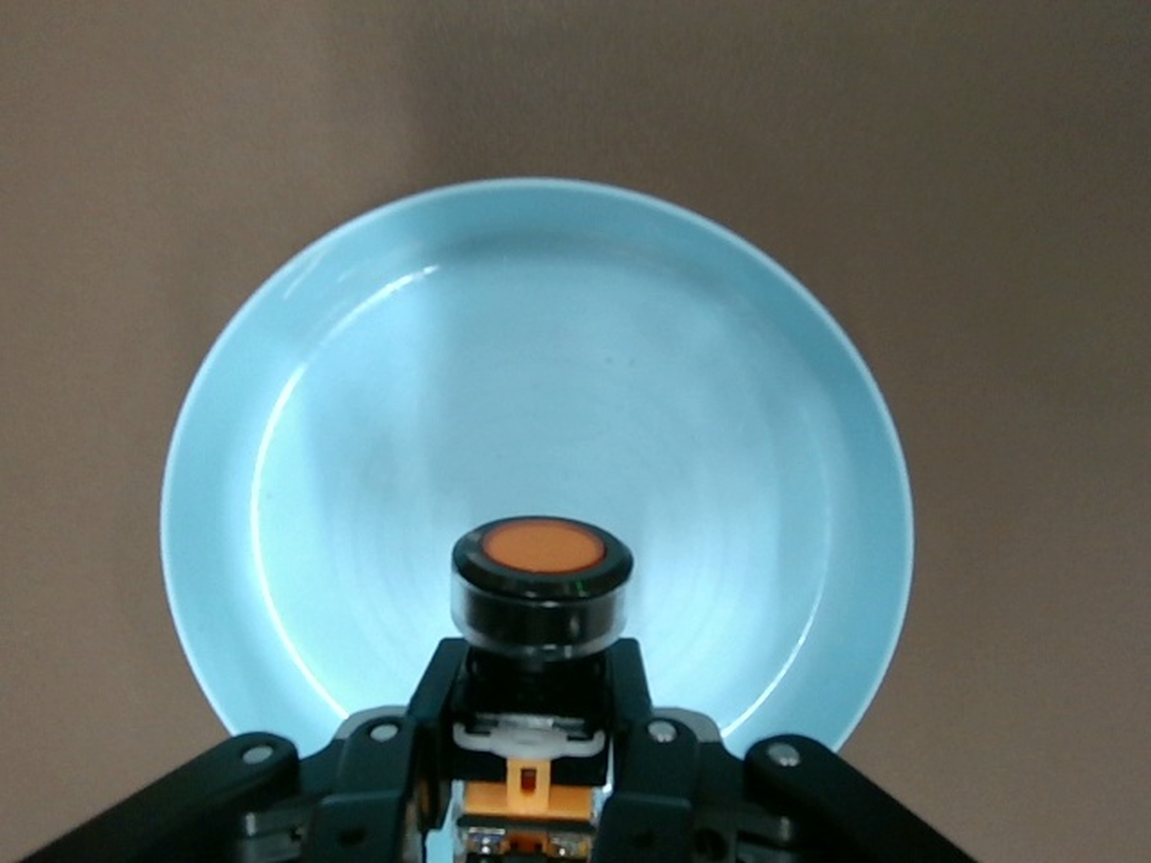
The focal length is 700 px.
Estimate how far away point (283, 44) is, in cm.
16.6
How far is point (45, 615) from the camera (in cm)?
19.9
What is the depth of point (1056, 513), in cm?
18.9
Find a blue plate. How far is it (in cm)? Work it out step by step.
Position in the image: (486, 351)
Opposite edges: (168, 464), (903, 467)
Span in pixels = sqrt((903 - 168)^2 + (467 - 464)^2) = 735 px
Physical span: about 17.8 cm
Distance = focal length * physical span / span in pixels = 700 * 17.8 / 735 = 17.0 cm
